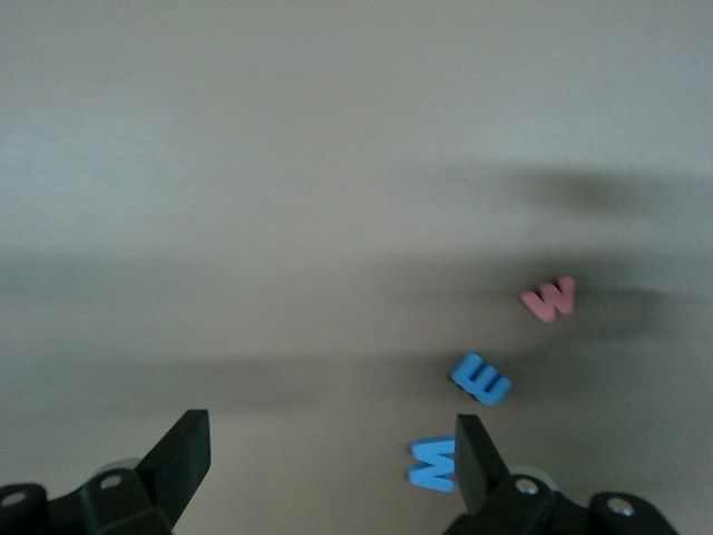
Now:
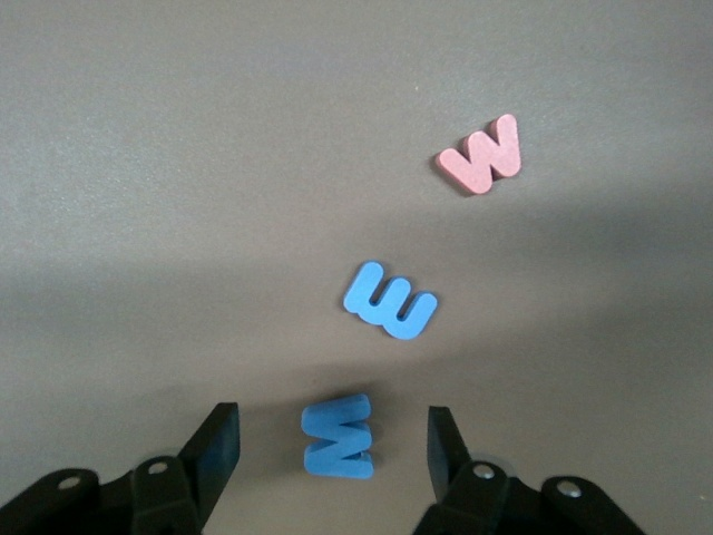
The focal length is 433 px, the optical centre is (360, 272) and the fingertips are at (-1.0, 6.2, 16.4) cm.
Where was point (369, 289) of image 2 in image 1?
[469, 370]
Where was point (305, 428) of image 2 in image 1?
[413, 453]
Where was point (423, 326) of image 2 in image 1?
[500, 397]
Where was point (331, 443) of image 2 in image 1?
[429, 466]
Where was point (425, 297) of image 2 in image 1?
[504, 380]
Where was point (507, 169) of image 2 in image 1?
[565, 310]
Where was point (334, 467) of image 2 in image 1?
[427, 481]
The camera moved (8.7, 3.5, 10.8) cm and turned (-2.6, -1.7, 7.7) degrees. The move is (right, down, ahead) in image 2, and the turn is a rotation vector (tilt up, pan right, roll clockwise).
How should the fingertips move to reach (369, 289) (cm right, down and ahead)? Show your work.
In image 1: (469, 370)
Lens distortion: small
Without the rotation = (469, 370) rotated by (2.6, 1.7, -7.7) degrees = (493, 334)
Disparity in x = 493 − 369 = 124 px
Pixels from centre = 493 − 360 = 133 px
Depth = (focal length × move right − pixels from centre × move ahead) ÷ disparity = (433 × 8.7 − 133 × 10.8) ÷ 124 = (3767.1 − 1436.4) ÷ 124 = 2330.7 ÷ 124 = 18.8 cm
Right of the camera = (x − centre x) × depth ÷ focal length = (369 − 360) × 18.8 ÷ 433 = 0.4 cm
Down from the camera = (y − centre y) × depth ÷ focal length = (289 − 272) × 18.8 ÷ 433 = 0.7 cm
From the fingertips = (right, down, depth) − fingertips = (0.4, 0.7, 18.8) − (-1.0, 6.2, 16.4) = (1.4, -5.5, 2.4) cm
Between the fingers? no
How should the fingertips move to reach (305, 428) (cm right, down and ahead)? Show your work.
In image 1: (413, 453)
Lens distortion: small
Without the rotation = (413, 453) rotated by (2.6, 1.7, -7.7) degrees = (447, 422)
Disparity in x = 447 − 305 = 142 px
Pixels from centre = 447 − 360 = 87 px
Depth = (focal length × move right − pixels from centre × move ahead) ÷ disparity = (433 × 8.7 − 87 × 10.8) ÷ 142 = (3767.1 − 939.6) ÷ 142 = 2827.5 ÷ 142 = 19.9 cm
Right of the camera = (x − centre x) × depth ÷ focal length = (305 − 360) × 19.9 ÷ 433 = -2.5 cm
Down from the camera = (y − centre y) × depth ÷ focal length = (428 − 272) × 19.9 ÷ 433 = 7.2 cm
From the fingertips = (right, down, depth) − fingertips = (-2.5, 7.2, 19.9) − (-1.0, 6.2, 16.4) = (-1.5, 1.0, 3.5) cm
Between the fingers? no
